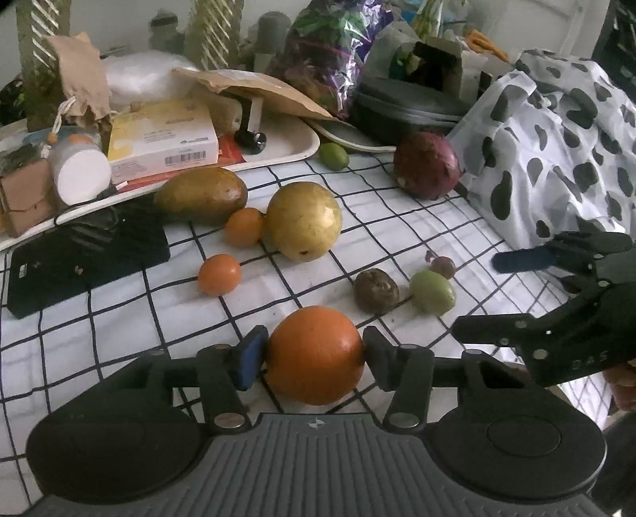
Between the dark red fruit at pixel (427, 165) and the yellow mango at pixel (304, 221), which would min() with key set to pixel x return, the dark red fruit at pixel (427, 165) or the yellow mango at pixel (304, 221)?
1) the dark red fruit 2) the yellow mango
2
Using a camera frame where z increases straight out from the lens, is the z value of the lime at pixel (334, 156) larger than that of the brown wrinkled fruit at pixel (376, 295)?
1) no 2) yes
2
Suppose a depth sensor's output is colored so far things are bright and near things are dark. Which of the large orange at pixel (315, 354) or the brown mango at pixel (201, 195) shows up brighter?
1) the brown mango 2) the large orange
1
